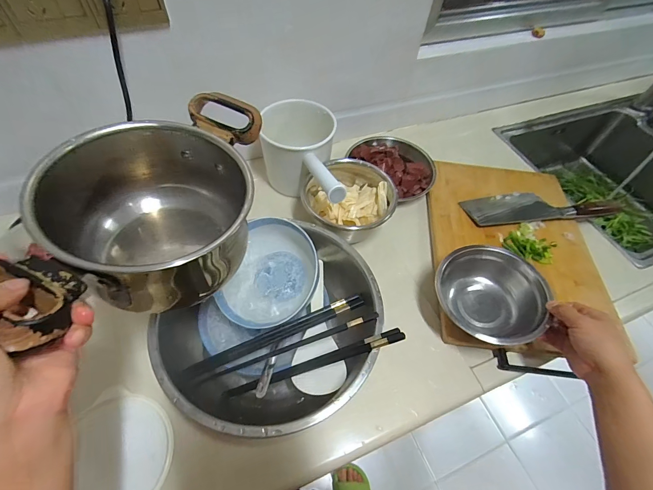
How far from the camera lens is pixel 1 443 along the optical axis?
0.578 feet

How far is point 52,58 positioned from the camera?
0.441 meters

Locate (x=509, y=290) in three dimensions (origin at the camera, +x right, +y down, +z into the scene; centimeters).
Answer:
(27.4, 6.8, 49.2)

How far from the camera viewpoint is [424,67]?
70.6cm

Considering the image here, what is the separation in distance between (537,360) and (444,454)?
33.63 inches

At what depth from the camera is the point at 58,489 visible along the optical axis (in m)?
0.197

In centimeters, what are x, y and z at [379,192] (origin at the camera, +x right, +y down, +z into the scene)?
(9.1, -8.9, 55.7)

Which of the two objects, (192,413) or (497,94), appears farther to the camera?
(497,94)

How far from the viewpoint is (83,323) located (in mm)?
223

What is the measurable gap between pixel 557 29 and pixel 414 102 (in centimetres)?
43.2

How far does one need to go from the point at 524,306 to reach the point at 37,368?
53.7 centimetres

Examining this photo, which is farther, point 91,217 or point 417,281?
point 417,281

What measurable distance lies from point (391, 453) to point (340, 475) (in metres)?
0.208

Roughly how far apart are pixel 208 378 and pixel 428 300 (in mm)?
340

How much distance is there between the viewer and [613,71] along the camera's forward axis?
1.007 meters

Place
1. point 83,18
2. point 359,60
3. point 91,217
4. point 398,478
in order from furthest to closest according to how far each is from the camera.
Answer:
point 398,478, point 359,60, point 83,18, point 91,217

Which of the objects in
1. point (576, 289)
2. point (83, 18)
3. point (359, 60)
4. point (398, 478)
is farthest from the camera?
point (398, 478)

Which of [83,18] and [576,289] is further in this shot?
[576,289]

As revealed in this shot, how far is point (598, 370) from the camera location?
1.163ft

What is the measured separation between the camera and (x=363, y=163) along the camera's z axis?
1.903 feet

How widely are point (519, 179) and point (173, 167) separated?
0.656m

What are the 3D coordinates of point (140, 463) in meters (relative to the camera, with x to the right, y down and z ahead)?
(-0.215, 0.252, 0.381)

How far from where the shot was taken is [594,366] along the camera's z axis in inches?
14.10
